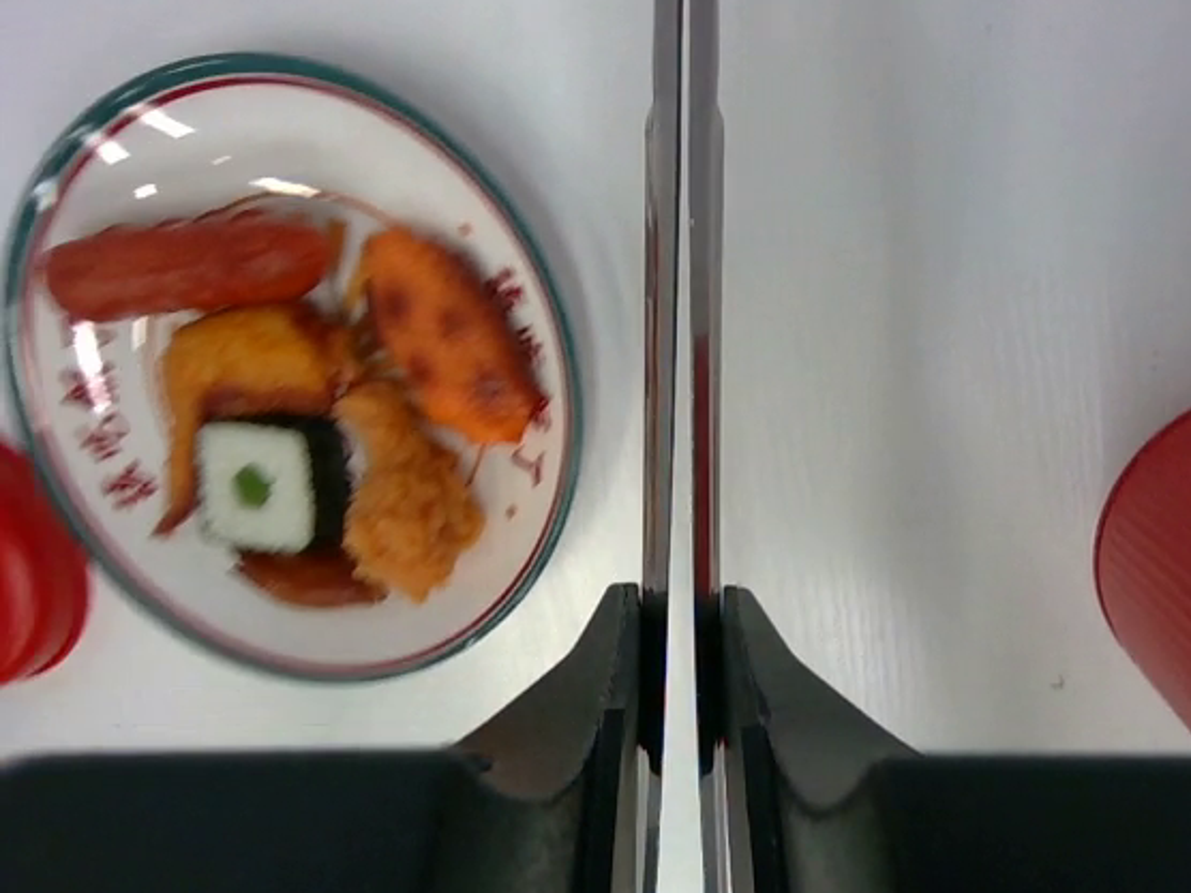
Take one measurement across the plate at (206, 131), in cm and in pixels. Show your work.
Actual size ≈ 19.7 cm
Edge pixels: (293, 58), (293, 673)
Apparent size = 673 − 58 = 615 px
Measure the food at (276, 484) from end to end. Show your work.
Actual size ≈ 4.7 cm
Edge pixels: (200, 491), (347, 479)
Apparent size = √((347 − 200)² + (491 − 479)²) = 147 px
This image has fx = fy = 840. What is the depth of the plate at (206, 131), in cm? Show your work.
Distance from the camera = focal length × actual size ÷ apparent size = 840 × 19.7 ÷ 615 = 26.9 cm
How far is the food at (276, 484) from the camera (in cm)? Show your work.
Distance from the camera = focal length × actual size ÷ apparent size = 840 × 4.7 ÷ 147 = 26.9 cm
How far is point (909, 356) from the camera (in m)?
0.254
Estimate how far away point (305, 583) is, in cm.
28.1
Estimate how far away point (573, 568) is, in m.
0.289
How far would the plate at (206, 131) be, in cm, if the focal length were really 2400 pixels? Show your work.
Distance from the camera = focal length × actual size ÷ apparent size = 2400 × 19.7 ÷ 615 = 76.9 cm
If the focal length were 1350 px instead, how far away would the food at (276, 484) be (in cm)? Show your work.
Distance from the camera = focal length × actual size ÷ apparent size = 1350 × 4.7 ÷ 147 = 43.2 cm
